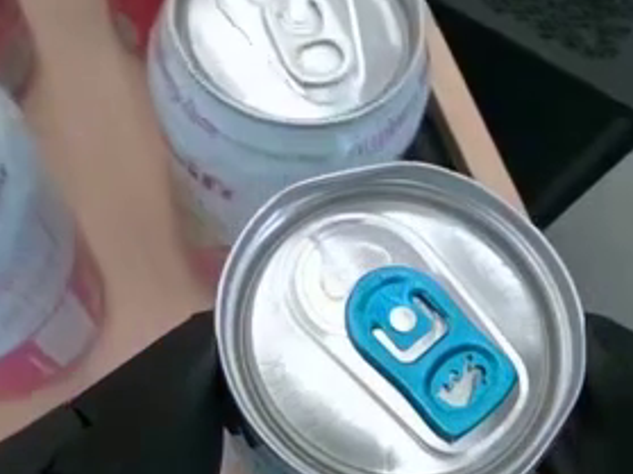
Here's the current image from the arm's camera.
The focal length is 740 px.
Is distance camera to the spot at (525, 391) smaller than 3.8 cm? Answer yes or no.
No
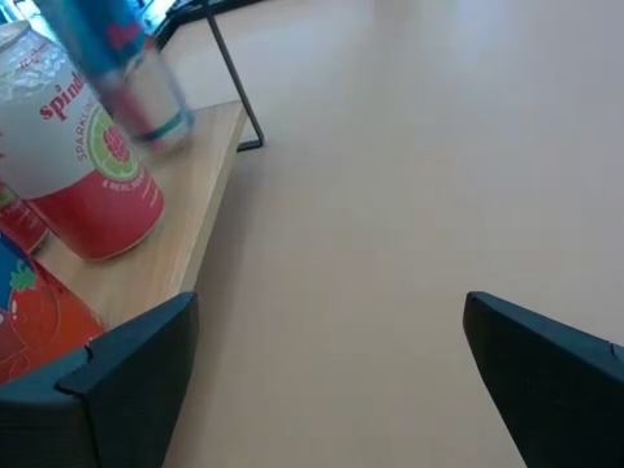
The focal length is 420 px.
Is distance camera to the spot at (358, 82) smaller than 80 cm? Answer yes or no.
Yes
